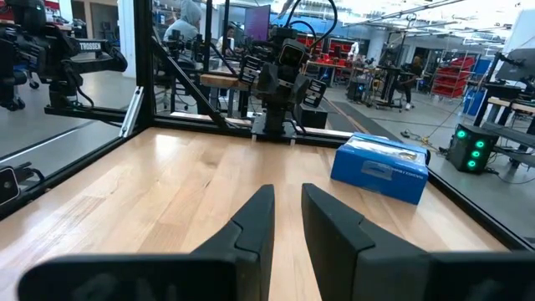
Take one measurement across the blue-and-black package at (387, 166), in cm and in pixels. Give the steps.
Real span ≈ 17.2 cm
Edges: (336, 150), (427, 179)
Apparent span = √((427 - 336)² + (179 - 150)²) = 96 px
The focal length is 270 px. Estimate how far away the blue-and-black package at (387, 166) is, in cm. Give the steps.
Distance from the camera = focal length × real span / apparent span = 270 × 17.2 / 96 = 48.4 cm
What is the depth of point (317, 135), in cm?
82.8
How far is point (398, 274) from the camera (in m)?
0.046
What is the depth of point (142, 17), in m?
0.674
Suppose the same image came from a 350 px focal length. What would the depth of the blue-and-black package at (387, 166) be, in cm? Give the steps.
Distance from the camera = focal length × real span / apparent span = 350 × 17.2 / 96 = 62.7 cm
